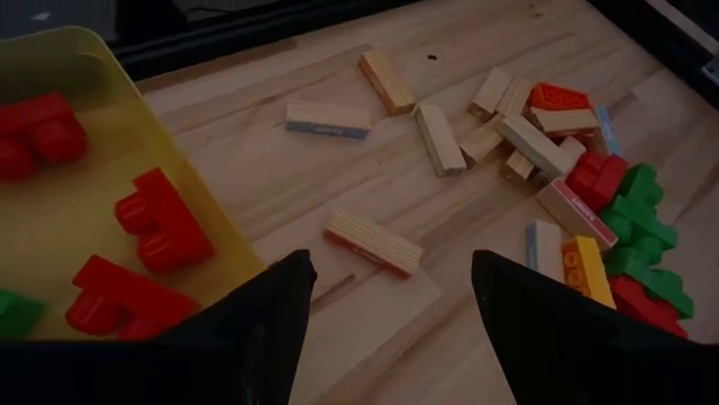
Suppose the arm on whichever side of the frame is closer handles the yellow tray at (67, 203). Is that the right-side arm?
No
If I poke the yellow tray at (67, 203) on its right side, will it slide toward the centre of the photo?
No
